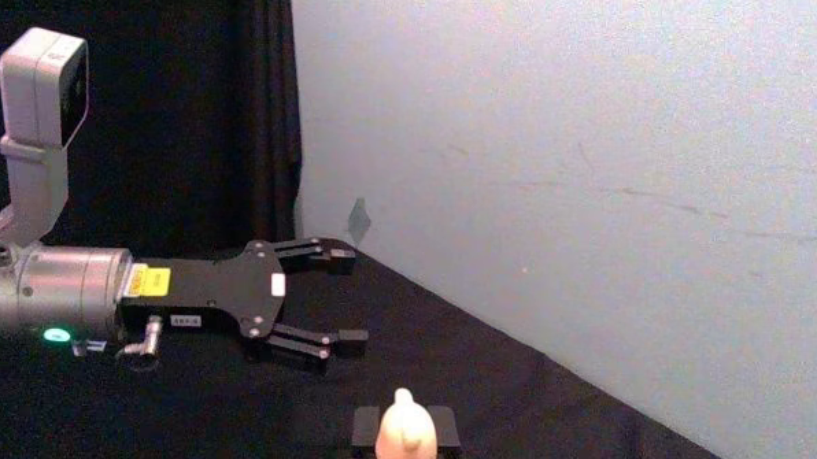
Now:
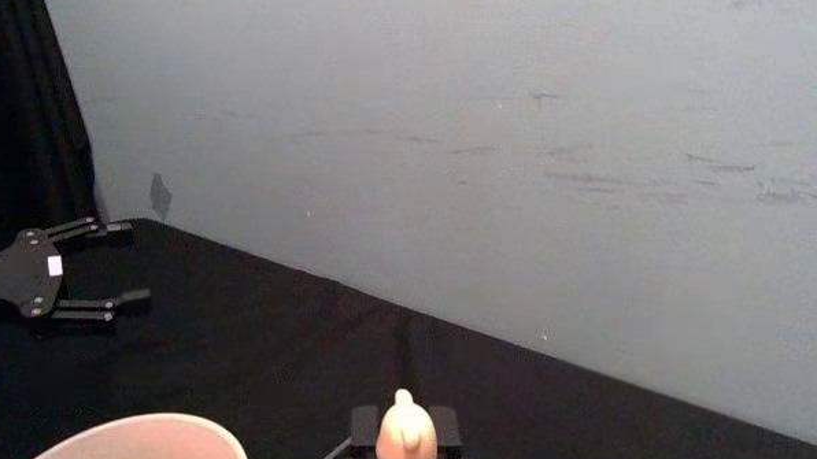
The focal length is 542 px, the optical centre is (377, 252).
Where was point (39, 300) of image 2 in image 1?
[258, 320]
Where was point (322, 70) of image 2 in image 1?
[581, 114]
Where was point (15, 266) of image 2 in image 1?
[242, 278]
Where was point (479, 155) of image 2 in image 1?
[791, 243]
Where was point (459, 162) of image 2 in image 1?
[756, 247]
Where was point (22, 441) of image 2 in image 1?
[205, 457]
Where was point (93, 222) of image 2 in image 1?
[318, 244]
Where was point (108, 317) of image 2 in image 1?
[324, 354]
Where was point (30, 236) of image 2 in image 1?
[259, 248]
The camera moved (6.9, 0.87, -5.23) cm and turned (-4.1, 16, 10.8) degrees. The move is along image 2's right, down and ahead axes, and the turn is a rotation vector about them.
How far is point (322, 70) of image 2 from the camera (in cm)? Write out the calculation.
Match in image 1: (581, 114)
Lens distortion: small
Corrected for the turn = (581, 114) rotated by (4.1, -16, -10.8) degrees = (393, 60)
Shift in x = 393 - 322 = 71 px
Pixels from centre = 393 - 377 = 16 px
Depth = (focal length * move right - pixels from centre * move ahead) / shift = (542 * 6.9 - 16 * (-5.23)) / 71 = (3739.8 - (-83.68)) / 71 = 3823.48 / 71 = 53.9 cm
